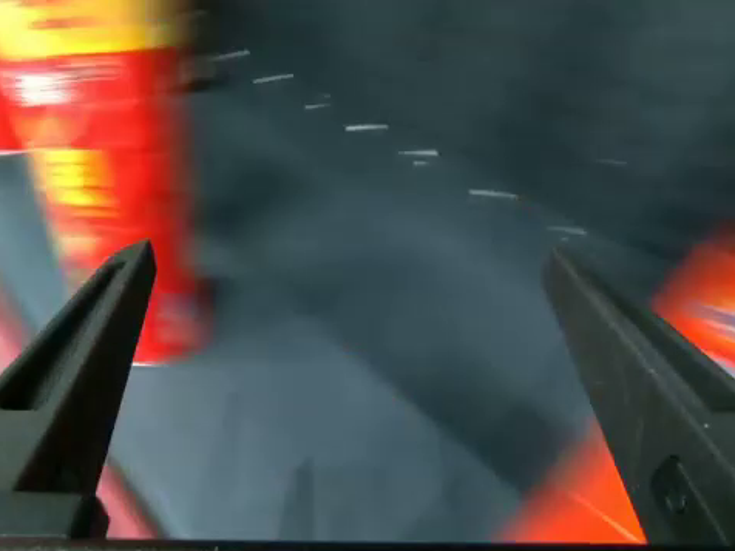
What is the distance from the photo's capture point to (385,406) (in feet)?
0.951

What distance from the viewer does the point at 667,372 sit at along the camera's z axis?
0.089 meters

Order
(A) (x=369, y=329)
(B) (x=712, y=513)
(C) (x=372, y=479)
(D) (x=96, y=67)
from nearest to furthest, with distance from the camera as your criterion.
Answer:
(B) (x=712, y=513) < (D) (x=96, y=67) < (C) (x=372, y=479) < (A) (x=369, y=329)

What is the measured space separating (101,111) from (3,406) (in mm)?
149

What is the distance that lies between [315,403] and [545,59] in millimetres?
254

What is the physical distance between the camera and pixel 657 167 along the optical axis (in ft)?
1.032

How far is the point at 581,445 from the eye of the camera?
11.42 inches

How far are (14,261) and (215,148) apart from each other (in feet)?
0.683

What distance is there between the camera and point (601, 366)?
0.335 feet

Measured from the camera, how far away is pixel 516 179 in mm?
371

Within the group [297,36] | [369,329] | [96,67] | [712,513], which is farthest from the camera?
[297,36]

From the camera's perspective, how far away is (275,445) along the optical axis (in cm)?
26.0

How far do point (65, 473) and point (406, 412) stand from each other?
232 mm

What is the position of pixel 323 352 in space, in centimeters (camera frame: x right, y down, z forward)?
(-2.8, 4.8, 31.1)

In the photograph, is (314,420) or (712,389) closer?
(712,389)

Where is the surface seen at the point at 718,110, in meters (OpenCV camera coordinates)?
(0.185, -0.088, 0.285)

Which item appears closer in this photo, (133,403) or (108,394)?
(108,394)

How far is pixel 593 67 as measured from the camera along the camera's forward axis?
0.310 metres

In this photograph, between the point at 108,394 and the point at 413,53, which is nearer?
the point at 108,394

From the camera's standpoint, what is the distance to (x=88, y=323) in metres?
0.089

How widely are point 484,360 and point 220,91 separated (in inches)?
16.29

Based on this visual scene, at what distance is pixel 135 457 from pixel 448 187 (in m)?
0.292

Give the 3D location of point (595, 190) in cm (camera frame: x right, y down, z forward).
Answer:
(14.7, -5.5, 34.2)
